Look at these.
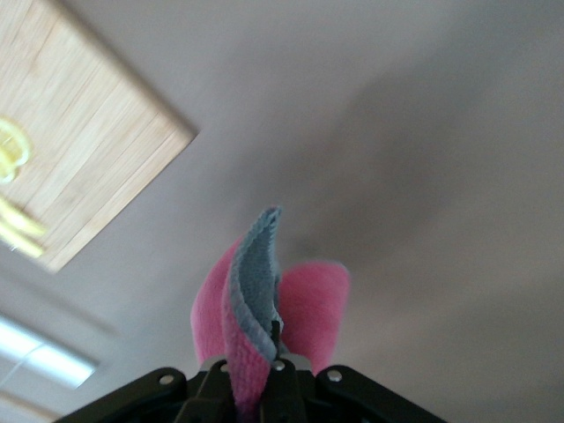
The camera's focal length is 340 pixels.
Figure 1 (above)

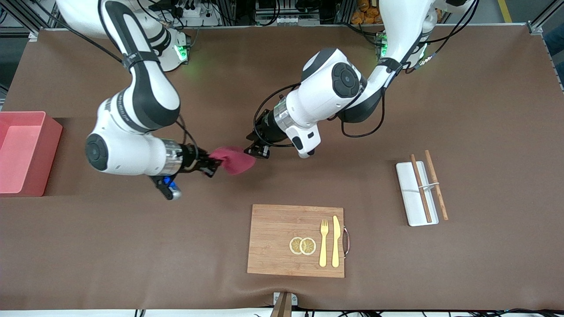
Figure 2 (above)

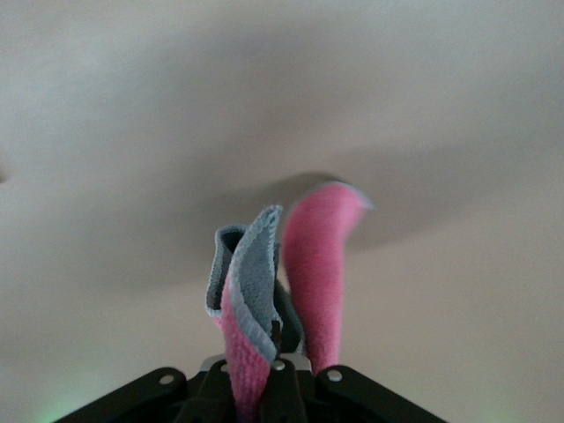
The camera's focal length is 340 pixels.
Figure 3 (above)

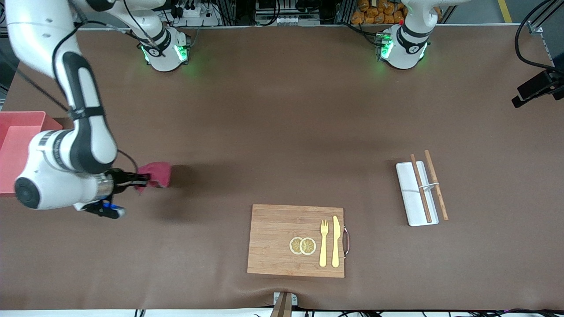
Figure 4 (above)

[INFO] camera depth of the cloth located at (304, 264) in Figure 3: 256 mm.
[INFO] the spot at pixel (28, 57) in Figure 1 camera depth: 317 mm.
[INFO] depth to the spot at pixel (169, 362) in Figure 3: 458 mm.
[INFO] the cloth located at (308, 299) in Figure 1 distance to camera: 212 mm.
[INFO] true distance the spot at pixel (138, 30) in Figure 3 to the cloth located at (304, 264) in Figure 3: 210 mm.
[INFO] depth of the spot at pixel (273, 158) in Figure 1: 361 mm.
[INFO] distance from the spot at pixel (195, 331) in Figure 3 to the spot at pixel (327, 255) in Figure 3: 239 mm.
